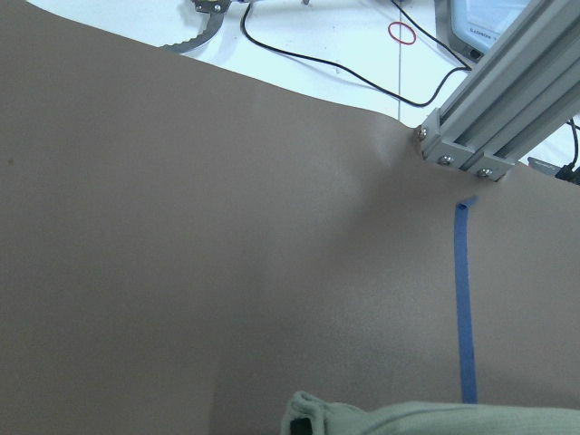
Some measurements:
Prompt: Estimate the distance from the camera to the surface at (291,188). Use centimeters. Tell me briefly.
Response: Close to 26.8 centimeters.

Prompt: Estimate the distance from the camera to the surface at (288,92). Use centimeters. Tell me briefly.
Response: Close to 30.7 centimeters.

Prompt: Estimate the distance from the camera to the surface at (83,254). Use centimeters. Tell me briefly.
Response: Close to 21.4 centimeters.

